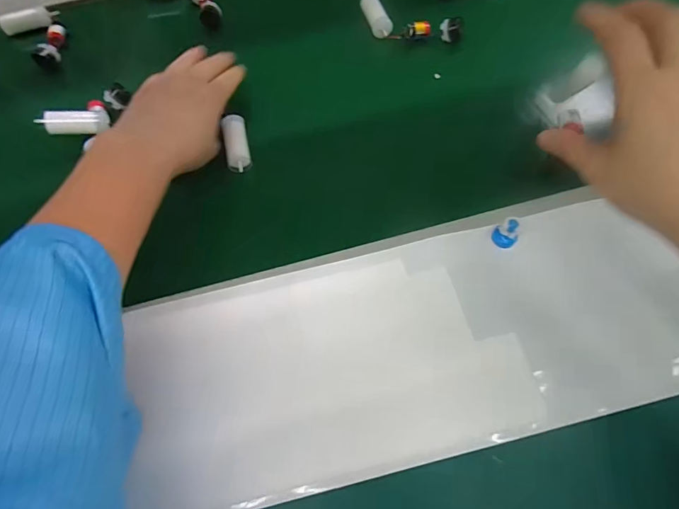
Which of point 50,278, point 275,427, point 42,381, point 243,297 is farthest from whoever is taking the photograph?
point 243,297

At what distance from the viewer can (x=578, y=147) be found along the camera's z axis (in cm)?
25.3

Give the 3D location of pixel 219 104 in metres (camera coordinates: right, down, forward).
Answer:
(-0.100, -0.126, 0.337)

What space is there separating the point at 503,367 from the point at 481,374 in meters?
0.02

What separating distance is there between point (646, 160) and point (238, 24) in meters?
0.46

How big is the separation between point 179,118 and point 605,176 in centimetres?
28.7

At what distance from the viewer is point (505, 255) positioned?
0.32 meters

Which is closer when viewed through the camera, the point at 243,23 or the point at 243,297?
the point at 243,297

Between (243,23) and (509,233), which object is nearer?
(509,233)

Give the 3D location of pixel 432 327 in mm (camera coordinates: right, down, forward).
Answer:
(67, 53, 292)

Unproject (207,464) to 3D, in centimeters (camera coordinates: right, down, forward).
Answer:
(-8.4, 13.4, 26.0)

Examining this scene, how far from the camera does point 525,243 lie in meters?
0.32

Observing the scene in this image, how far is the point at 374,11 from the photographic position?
41.9cm

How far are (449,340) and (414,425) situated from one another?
0.06 meters

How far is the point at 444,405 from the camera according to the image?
272mm

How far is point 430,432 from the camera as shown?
268 mm

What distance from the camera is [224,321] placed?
0.29 m

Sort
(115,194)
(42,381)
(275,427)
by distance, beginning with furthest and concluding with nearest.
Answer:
(275,427), (115,194), (42,381)

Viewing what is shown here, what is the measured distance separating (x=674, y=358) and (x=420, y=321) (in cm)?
16.9

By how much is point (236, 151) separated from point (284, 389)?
0.687ft

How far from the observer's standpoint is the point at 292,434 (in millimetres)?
271

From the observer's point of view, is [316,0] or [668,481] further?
[316,0]

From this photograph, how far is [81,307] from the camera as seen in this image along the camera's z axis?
0.21 meters
